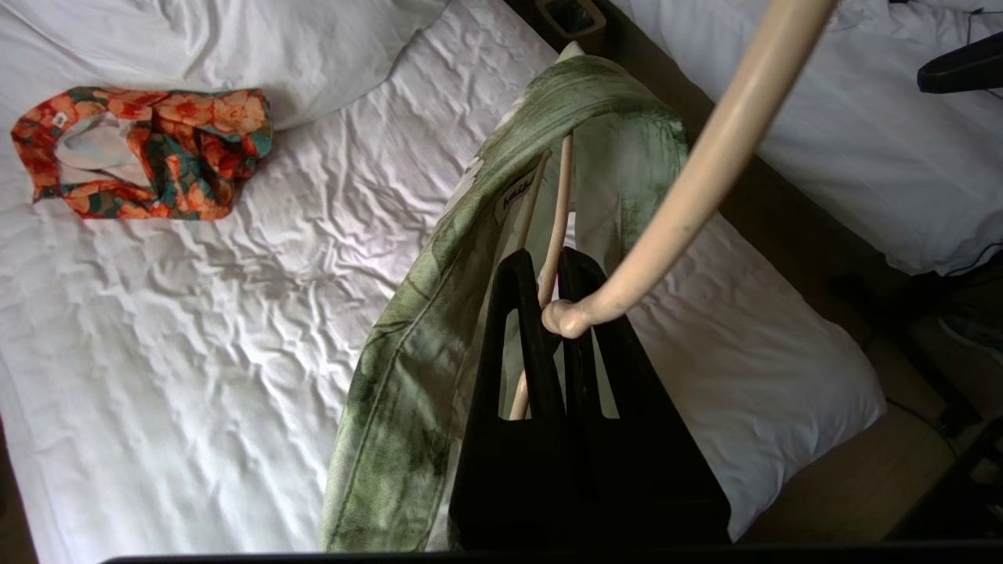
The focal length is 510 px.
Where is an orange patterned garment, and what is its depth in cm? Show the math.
Position in the image: (134, 153)
Opposite edges: (141, 217), (142, 91)
Apparent span = sqrt((142 - 141)^2 + (217 - 91)^2) = 126 px
Real span ≈ 22.3 cm
Distance from the camera = focal length * real span / apparent span = 510 * 22.3 / 126 = 90.3 cm
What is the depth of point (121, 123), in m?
0.864
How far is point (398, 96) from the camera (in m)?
1.066
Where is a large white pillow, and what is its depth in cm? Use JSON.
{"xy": [311, 49], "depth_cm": 95.0}
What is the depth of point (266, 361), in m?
0.805
